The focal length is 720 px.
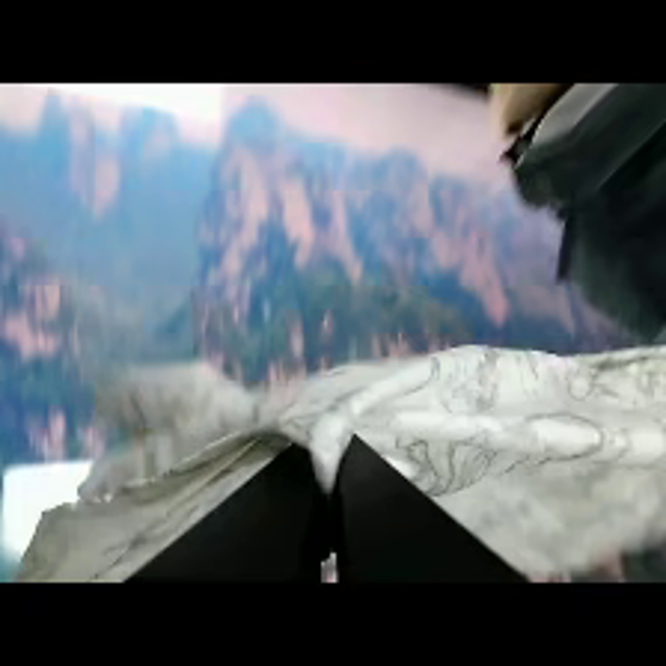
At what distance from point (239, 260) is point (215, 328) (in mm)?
97

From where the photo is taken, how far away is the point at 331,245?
84.2 centimetres

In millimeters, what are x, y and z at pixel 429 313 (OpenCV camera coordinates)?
(144, -37, 862)

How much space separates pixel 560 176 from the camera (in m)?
1.062

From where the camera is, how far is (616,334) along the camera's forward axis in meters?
1.024

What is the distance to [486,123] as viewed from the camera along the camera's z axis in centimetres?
115.6

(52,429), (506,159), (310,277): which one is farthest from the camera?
(506,159)

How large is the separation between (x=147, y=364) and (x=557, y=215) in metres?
0.740

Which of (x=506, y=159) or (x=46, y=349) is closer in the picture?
(x=46, y=349)

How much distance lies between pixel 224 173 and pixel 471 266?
0.349 m

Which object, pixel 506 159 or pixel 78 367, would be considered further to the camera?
pixel 506 159

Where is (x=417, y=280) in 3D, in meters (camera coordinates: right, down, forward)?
(0.132, -0.079, 0.882)

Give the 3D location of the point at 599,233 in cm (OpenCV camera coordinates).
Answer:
(45.5, -17.5, 112.5)

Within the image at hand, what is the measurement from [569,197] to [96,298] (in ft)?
2.464

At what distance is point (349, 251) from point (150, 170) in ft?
0.807

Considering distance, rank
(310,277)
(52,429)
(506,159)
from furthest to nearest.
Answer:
(506,159) → (310,277) → (52,429)

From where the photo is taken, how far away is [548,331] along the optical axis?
0.953 metres

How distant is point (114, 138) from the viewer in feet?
2.534

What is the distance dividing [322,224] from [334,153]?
0.444 feet

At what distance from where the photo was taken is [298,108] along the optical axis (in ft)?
3.112

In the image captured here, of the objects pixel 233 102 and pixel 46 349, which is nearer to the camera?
pixel 46 349

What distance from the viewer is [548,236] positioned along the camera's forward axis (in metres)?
1.070

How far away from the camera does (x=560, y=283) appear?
1022 mm
